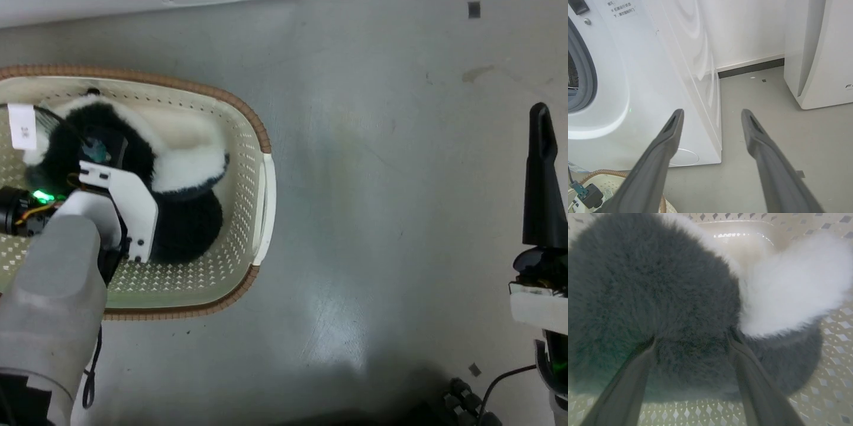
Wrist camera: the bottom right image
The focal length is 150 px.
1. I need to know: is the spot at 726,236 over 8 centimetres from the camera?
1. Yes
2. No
1. Yes
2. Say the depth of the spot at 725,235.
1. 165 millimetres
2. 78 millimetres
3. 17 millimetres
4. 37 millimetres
1. 165 millimetres
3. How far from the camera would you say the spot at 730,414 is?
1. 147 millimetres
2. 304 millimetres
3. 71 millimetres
1. 147 millimetres
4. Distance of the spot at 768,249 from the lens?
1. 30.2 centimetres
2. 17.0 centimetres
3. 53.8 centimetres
2. 17.0 centimetres
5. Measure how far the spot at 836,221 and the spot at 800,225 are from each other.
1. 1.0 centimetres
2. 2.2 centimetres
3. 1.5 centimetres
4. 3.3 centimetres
4. 3.3 centimetres
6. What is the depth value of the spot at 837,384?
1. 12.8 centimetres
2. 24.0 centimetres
1. 12.8 centimetres
